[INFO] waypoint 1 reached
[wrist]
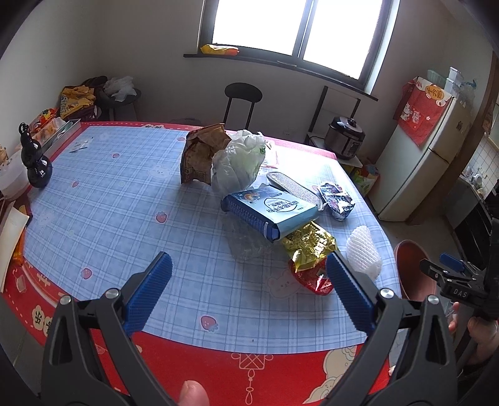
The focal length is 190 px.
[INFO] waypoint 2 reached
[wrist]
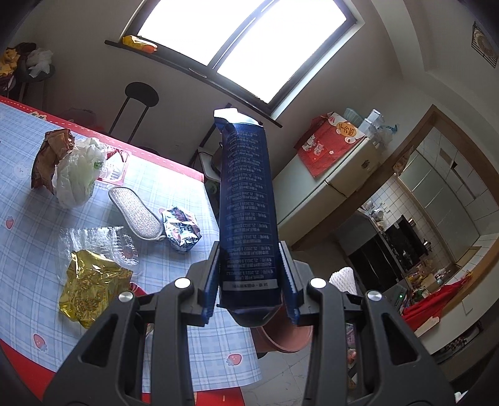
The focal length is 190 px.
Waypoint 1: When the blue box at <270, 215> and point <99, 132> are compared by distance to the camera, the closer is the blue box at <270, 215>.
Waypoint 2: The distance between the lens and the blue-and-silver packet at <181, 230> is 0.426 m.
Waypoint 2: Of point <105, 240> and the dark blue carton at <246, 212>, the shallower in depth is the dark blue carton at <246, 212>.
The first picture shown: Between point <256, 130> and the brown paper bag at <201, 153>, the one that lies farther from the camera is point <256, 130>.
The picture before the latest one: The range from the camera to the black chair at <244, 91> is 1.077 m.
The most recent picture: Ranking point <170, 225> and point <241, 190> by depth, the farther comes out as point <170, 225>.
